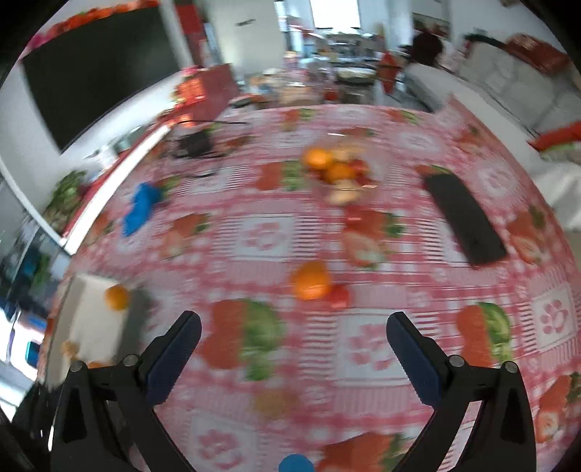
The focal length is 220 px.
Tell me if pixel column 149, row 187 is nearer to the camera than 83 cm. Return JSON. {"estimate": true}
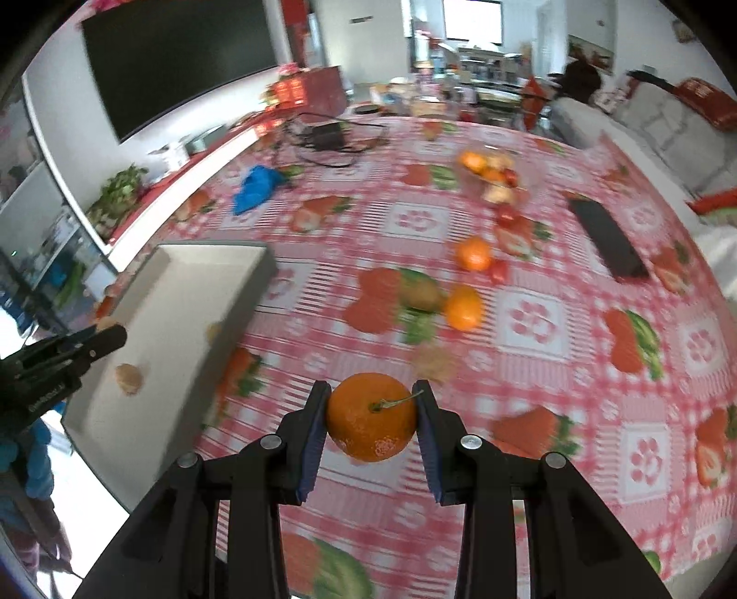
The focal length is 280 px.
Tell me if pixel column 549, row 410 is nearer to the camera than 30 cm. Return JSON. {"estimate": true}
